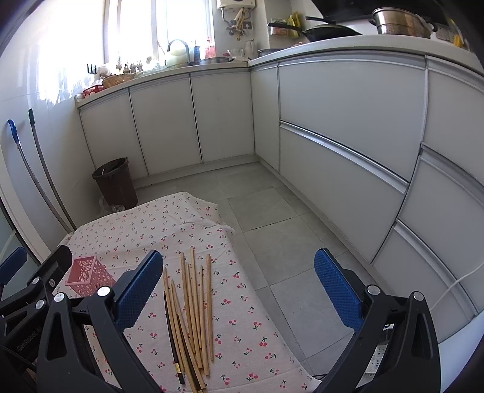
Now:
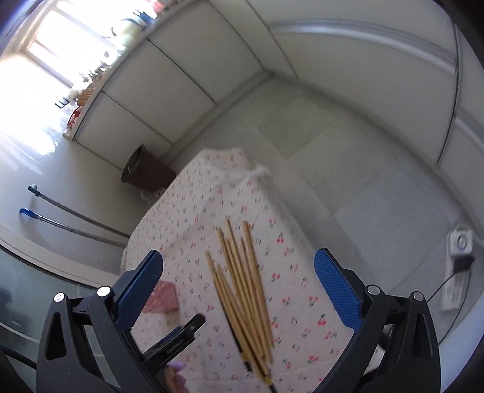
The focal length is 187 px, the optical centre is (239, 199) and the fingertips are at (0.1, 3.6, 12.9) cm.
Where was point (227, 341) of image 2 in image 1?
[163, 350]
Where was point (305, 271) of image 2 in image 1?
[254, 303]
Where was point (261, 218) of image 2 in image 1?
[223, 258]
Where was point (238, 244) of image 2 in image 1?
[197, 270]
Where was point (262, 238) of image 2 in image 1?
[220, 271]
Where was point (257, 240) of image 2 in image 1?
[216, 271]
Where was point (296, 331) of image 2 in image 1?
[238, 349]
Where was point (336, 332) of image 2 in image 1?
[275, 353]
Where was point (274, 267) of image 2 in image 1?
[226, 295]
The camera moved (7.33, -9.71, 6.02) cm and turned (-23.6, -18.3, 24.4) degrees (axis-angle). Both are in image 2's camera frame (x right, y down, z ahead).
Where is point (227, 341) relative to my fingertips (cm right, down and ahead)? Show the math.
Match in image 1: (163, 350)
Lens distortion: too large to triangulate
Estimated depth ≈ 26.7 cm
Right of the camera ≈ -2.0 cm
Down from the camera ≈ 25.8 cm
From the fingertips = (right, down, depth) - fingertips = (-2.0, 25.8, 26.7) - (0.1, 3.6, 12.9) = (-2.1, 22.2, 13.8) cm
If I closed now, would that point be between the fingertips? no
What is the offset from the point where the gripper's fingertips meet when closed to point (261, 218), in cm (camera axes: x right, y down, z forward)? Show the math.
Match in image 1: (223, 258)
Lens distortion: small
Corrected for the turn = (223, 258) rotated by (23.6, 18.3, -24.4) degrees = (292, 170)
Shift in y = 170 - 218 = -48 px
Pixels from centre = 170 - 199 = -29 px
Depth = (focal length * move down - pixels from centre * move ahead) / shift = (187 * (-9.71) - (-29) * 6.02) / (-48) = (-1815.77 - (-174.58)) / (-48) = -1641.19 / (-48) = 34.2 cm
Right of the camera = (x - centre x) * depth / focal length = (261 - 239) * 34.2 / 187 = 4.0 cm
Down from the camera = (y - centre y) * depth / focal length = (218 - 199) * 34.2 / 187 = 3.5 cm
From the fingertips = (right, down, depth) - fingertips = (4.0, 3.5, 34.2) - (0.1, 3.6, 12.9) = (3.9, -0.1, 21.3) cm
If I closed now, would that point be between the fingertips? no
